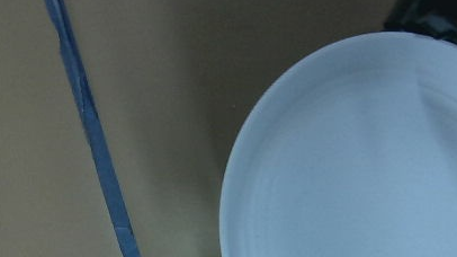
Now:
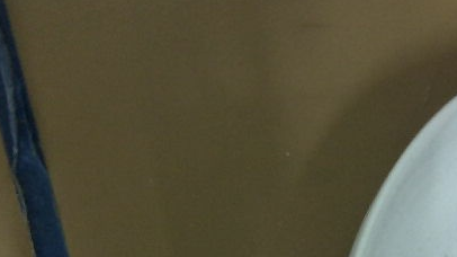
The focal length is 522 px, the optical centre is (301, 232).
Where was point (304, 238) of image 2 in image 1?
hidden
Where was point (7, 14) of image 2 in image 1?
[75, 41]
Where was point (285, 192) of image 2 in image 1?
[234, 129]
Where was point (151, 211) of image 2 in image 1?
[156, 143]
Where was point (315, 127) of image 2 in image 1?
[249, 89]
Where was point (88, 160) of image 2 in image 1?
[120, 116]
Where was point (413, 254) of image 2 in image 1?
[301, 158]
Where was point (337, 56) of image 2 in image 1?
[259, 45]
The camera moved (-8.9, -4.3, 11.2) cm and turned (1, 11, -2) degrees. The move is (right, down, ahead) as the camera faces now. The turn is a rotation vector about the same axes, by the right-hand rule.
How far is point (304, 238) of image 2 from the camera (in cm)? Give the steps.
Same point in image 1: hidden, so can't triangulate
Depth by eye ≈ 18.6 cm
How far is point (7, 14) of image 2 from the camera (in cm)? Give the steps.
Same point in image 1: (75, 41)
Lens distortion: small
Corrected for the turn = (75, 41) rotated by (-1, -11, 2) degrees = (-47, 20)
Parallax in x = -47 - 7 = -54 px
Pixels from centre = -47 - 301 = -348 px
Depth = (focal length * move right - pixels from centre * move ahead) / parallax = (522 * (-8.9) - (-348) * 11.2) / (-54) = (-4645.8 - (-3897.6)) / (-54) = -748.2 / (-54) = 13.9 cm
